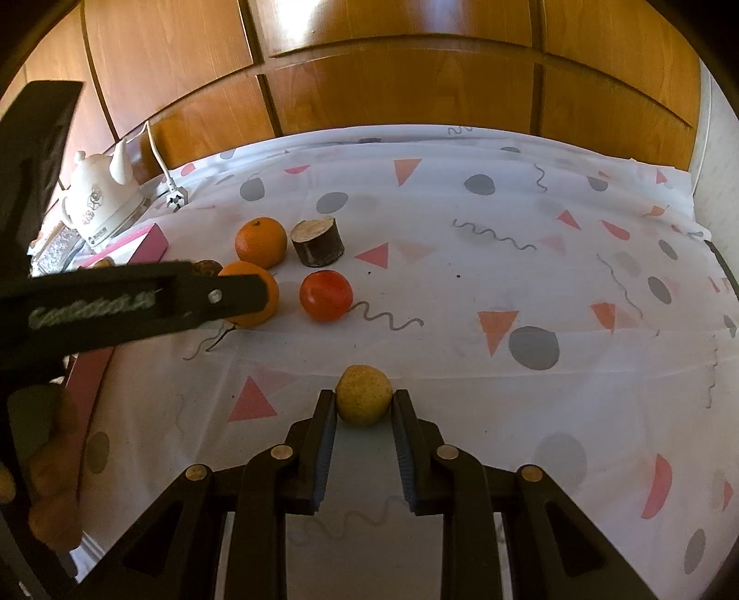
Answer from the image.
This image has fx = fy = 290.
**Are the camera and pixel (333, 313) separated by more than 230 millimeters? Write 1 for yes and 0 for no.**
0

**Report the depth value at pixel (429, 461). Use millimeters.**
Roughly 75 millimeters

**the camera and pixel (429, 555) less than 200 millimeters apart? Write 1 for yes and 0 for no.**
1

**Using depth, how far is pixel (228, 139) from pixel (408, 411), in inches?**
Roughly 19.3 inches

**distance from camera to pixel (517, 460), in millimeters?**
Roughly 99 millimeters

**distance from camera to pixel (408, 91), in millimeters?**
Roughly 286 millimeters

